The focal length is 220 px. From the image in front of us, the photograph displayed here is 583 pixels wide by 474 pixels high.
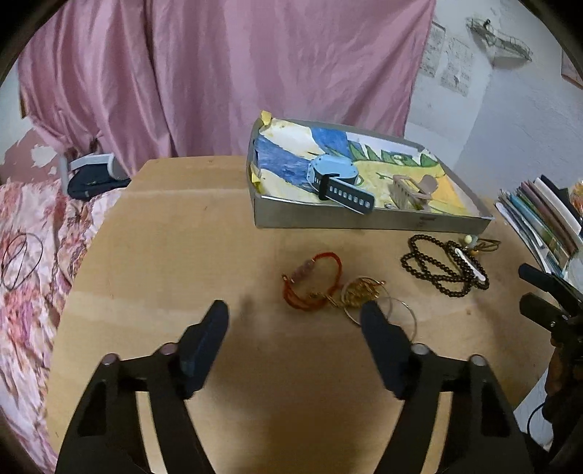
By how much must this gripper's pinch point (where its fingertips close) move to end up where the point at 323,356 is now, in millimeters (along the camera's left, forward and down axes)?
(-21, 6, 40)

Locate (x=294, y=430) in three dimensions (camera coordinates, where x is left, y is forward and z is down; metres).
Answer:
(-0.001, 0.100, 0.110)

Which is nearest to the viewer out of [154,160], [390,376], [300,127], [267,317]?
[390,376]

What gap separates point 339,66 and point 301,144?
51.8cm

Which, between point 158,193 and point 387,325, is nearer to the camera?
point 387,325

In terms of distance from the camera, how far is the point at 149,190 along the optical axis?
9.08 inches

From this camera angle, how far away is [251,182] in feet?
0.615

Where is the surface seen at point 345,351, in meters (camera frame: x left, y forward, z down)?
(-0.037, 0.140, 0.073)

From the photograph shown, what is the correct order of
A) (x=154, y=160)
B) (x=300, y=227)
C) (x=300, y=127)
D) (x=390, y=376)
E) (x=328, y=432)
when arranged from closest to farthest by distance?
(x=390, y=376)
(x=328, y=432)
(x=300, y=227)
(x=154, y=160)
(x=300, y=127)

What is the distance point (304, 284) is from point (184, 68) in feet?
2.507

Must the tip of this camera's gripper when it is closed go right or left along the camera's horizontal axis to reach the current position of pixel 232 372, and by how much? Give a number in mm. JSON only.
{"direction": "left", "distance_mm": 37}

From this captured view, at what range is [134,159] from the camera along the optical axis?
50.9cm

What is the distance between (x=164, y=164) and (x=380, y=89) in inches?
30.77

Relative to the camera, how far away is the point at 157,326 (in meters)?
0.131

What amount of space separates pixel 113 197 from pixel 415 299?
72.4cm

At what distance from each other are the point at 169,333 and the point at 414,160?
1.550ft

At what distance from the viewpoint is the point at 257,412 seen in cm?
10.6

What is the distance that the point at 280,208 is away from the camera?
0.620ft

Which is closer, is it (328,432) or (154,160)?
(328,432)

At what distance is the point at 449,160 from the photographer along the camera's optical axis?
0.927 meters

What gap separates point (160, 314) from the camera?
5.43 inches

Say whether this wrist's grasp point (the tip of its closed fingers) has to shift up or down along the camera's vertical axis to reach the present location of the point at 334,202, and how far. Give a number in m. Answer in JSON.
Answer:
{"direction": "up", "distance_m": 0.073}

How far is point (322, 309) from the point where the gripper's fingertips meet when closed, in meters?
0.040

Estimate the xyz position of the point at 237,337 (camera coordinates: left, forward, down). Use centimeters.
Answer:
(3.7, 13.8, 6.2)

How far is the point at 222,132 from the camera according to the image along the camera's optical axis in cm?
74.8

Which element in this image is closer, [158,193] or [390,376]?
[390,376]

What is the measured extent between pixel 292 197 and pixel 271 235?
54mm
